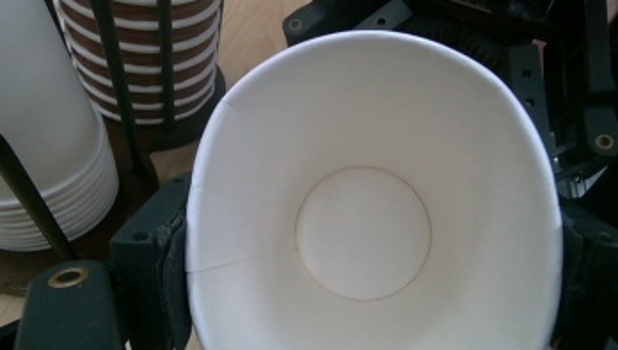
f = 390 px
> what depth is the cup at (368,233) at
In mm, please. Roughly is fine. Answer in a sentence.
The cup at (368,233) lies at roughly 103 mm from the camera.
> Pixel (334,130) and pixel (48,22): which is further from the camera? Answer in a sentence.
Comparing how far pixel (334,130) and pixel (48,22) are from the camera, the farther is pixel (48,22).
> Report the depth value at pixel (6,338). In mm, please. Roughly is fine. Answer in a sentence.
Pixel (6,338) sits 55 mm from the camera.
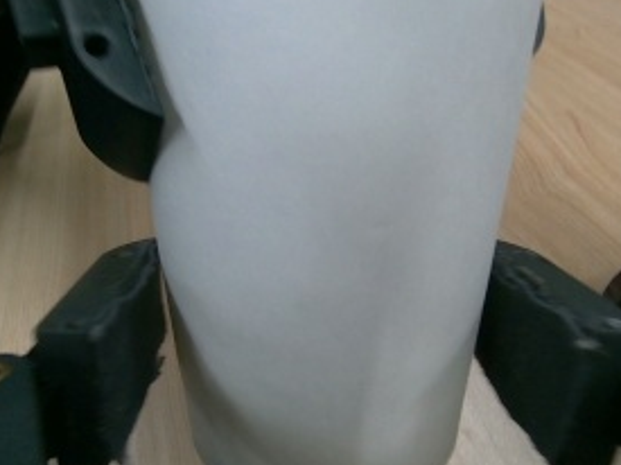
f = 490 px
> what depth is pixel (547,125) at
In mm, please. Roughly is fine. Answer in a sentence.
Pixel (547,125) lies at roughly 287 mm from the camera.
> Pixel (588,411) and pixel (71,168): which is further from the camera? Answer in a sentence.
Comparing how far pixel (588,411) and pixel (71,168) are from the camera, the farther is pixel (71,168).
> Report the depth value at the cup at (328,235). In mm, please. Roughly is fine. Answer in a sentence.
The cup at (328,235) sits 63 mm from the camera.
